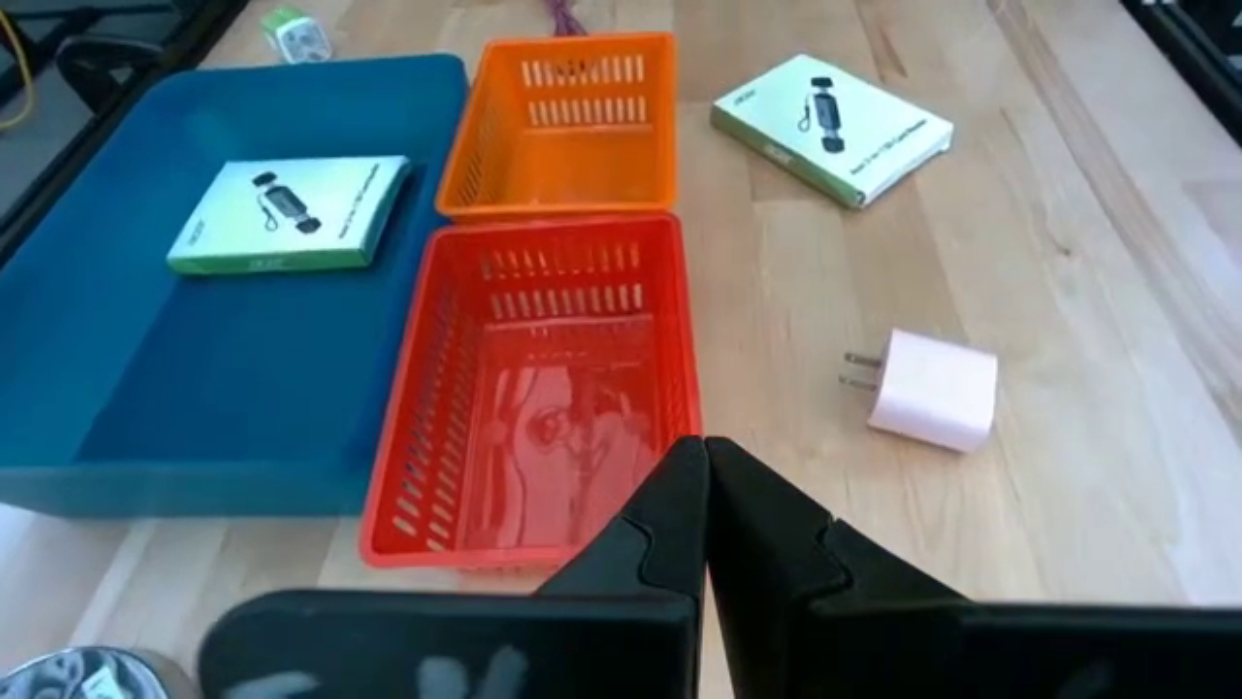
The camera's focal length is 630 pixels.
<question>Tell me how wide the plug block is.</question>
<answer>4 centimeters.</answer>
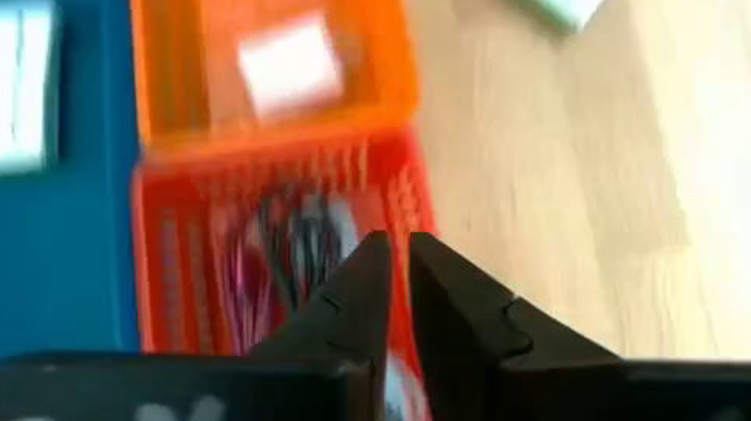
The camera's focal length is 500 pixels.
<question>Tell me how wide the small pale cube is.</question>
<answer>4 centimeters.</answer>
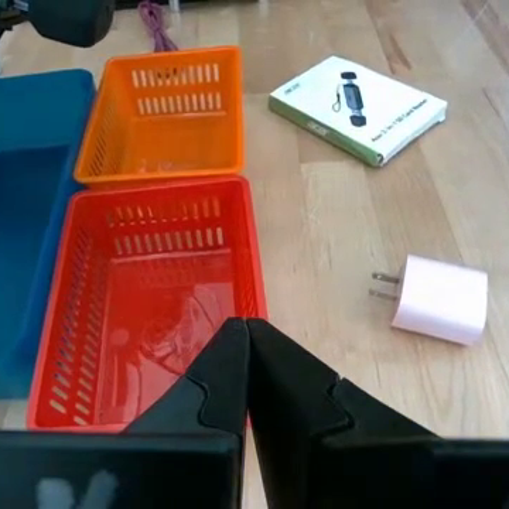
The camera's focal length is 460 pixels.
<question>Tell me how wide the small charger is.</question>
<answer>4 centimeters.</answer>
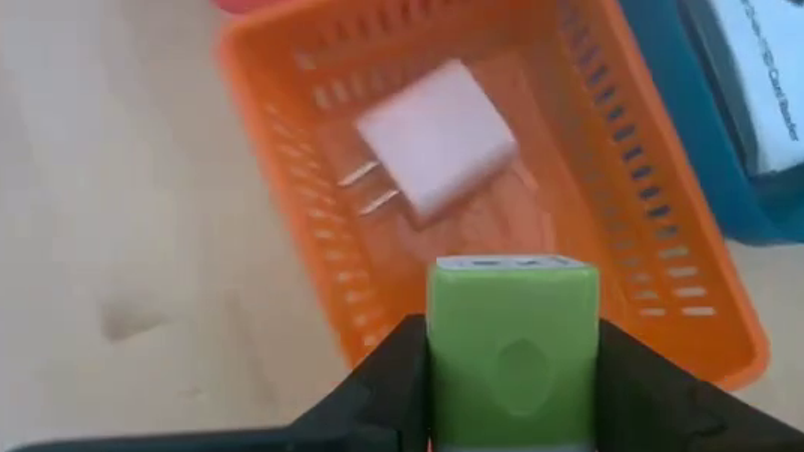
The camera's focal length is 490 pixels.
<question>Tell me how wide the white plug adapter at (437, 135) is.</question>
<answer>4 centimeters.</answer>
